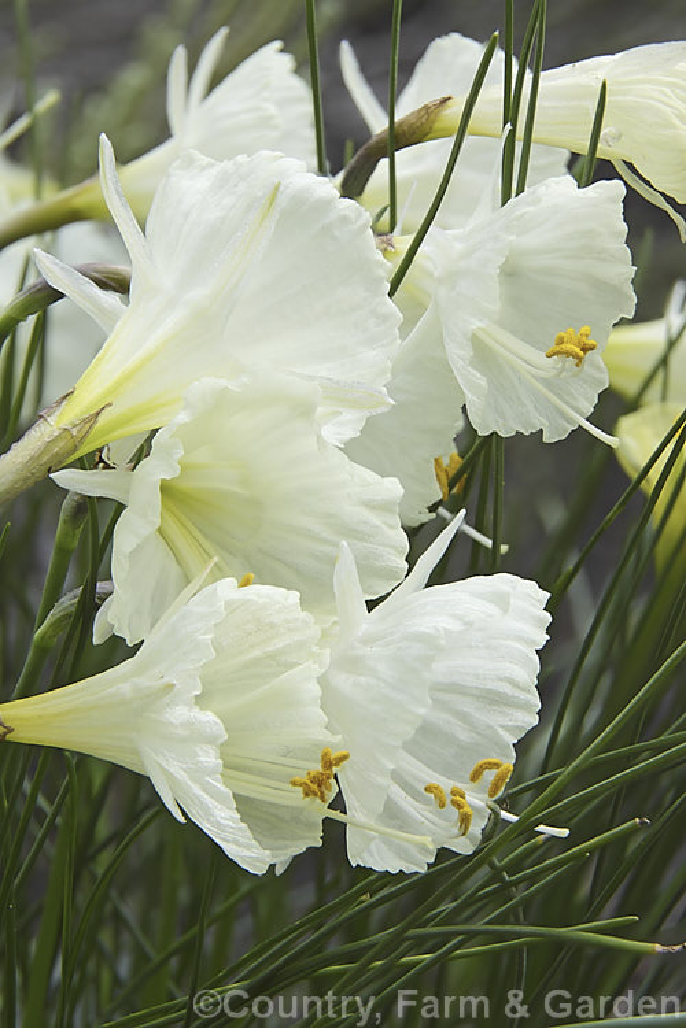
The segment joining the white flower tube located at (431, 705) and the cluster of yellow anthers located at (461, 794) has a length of 11 mm.
